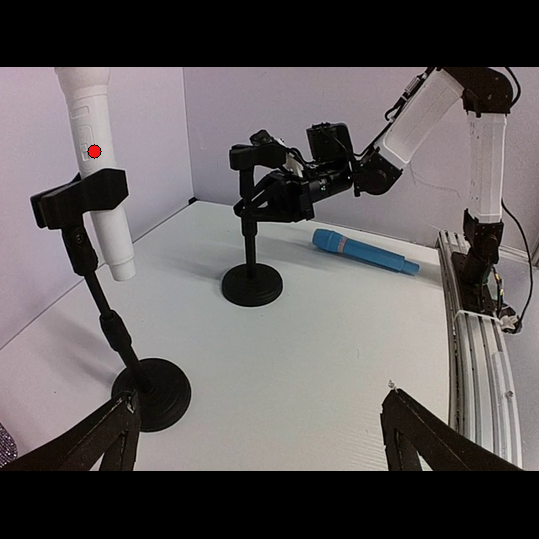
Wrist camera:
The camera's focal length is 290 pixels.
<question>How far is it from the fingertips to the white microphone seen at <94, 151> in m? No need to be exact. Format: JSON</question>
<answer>{"estimate_m": 0.22}</answer>
